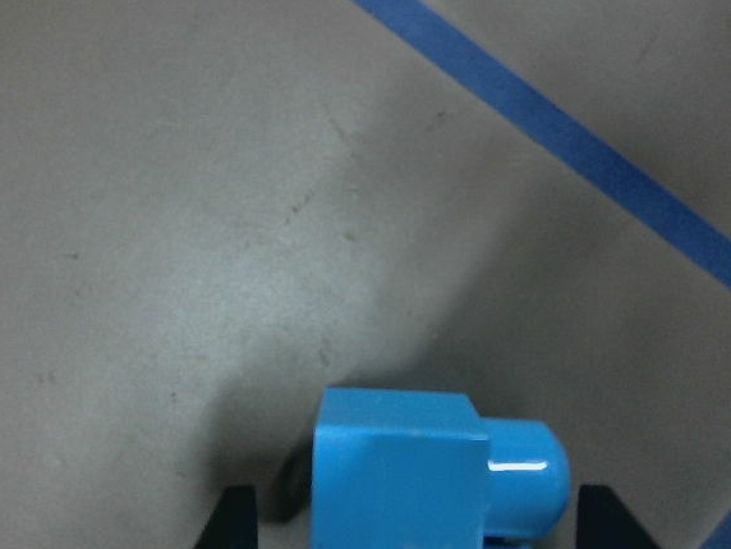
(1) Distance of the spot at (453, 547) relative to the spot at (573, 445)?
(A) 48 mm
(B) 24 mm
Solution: (A)
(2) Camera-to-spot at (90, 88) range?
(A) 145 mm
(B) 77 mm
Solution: (A)
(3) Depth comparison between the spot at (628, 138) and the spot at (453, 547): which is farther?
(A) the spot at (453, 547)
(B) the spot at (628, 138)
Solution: (B)
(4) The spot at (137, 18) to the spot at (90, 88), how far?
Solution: 20 mm
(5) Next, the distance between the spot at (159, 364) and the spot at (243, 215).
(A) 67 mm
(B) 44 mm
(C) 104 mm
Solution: (B)
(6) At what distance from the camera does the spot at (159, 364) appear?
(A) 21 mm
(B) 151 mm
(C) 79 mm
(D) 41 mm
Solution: (B)
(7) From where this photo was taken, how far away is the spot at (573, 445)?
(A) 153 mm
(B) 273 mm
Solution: (A)
